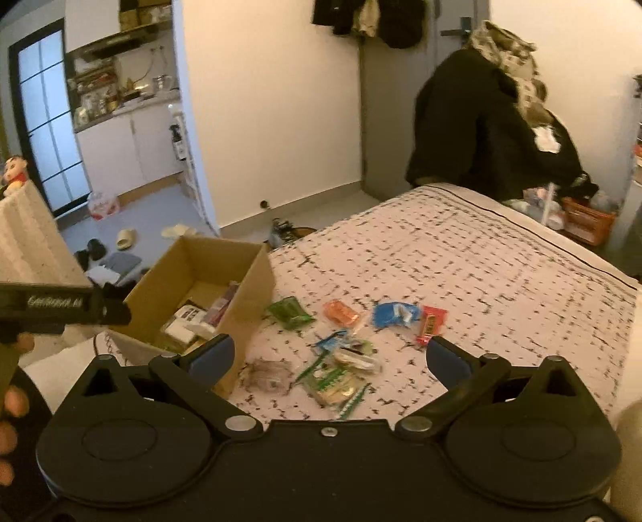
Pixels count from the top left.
The bed cover at x=461, y=272 has a depth from the camera of 0.453 m.
From the lens, the spot at x=387, y=204 is about 0.632 m away.
The camera sees the spot at x=495, y=189 at a depth of 0.619 m.
The distance of the green packet at x=289, y=313 from the bed cover at x=461, y=272 is about 0.278 m.
Measured from the camera, the green packet at x=289, y=313 is 0.386 m away.
A string stretched from the spot at x=262, y=57 to the spot at x=495, y=189 would measure 1.128 m.
